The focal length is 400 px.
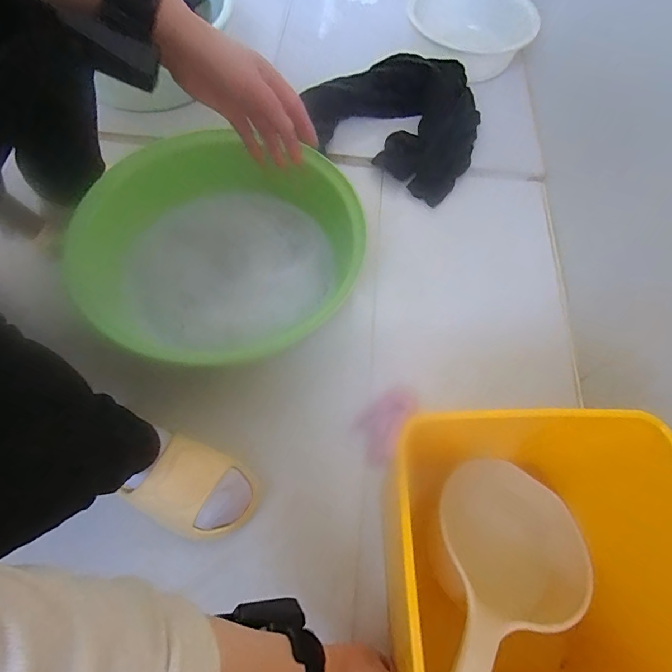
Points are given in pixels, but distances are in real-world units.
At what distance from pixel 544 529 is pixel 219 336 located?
1.564 feet

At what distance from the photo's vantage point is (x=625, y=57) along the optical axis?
1060 mm

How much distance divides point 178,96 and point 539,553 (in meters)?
0.94

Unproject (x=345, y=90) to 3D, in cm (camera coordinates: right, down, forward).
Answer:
(1.9, -48.6, 78.7)

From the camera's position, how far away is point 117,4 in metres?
0.30

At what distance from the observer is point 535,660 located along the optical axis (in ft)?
1.40

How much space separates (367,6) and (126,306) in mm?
1028

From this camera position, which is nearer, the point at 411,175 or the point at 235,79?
the point at 235,79

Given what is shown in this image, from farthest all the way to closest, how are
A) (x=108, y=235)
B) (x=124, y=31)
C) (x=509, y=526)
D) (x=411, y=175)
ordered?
(x=411, y=175) > (x=108, y=235) > (x=509, y=526) > (x=124, y=31)

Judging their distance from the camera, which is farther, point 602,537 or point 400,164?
point 400,164

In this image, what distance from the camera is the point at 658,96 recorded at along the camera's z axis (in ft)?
3.57

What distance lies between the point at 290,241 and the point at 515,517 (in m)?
0.49

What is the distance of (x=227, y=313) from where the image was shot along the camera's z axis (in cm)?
60.1

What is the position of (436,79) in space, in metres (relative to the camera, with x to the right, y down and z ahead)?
(0.196, -0.501, 0.776)

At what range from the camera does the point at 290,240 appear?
2.096 feet

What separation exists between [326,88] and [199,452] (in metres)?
0.71

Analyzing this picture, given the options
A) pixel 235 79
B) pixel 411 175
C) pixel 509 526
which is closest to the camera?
pixel 235 79

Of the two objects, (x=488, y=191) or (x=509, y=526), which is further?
(x=488, y=191)

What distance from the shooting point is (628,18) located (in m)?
0.98

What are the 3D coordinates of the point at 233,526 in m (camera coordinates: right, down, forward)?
(-0.120, 0.224, 0.466)

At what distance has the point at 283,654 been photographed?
1.015ft

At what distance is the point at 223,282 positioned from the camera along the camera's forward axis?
2.030 feet

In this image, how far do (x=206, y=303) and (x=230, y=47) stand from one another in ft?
1.14
